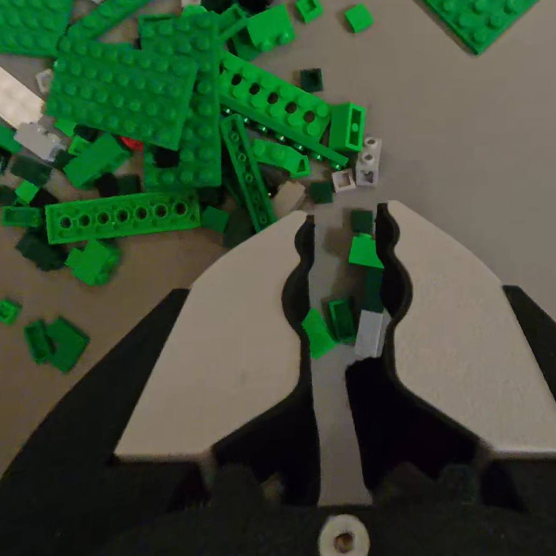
**Question:** 2 inches: is point 109,354 farther than that from the camera?
**Answer:** yes

**Question:** Distance, point 462,193 to point 530,101?
**Answer:** 1.7 inches

**Question:** What depth does the camera see point 85,451 at?
**Answer:** 2.8 inches

**Question:** For point 17,459 and point 114,319, which is farther from the camera?
**Answer:** point 114,319

**Question:** the depth at point 210,109?
**Answer:** 6.3 inches

**Question:** Let me check the distance from point 114,319 to point 85,451.
**Answer:** 5.0 inches

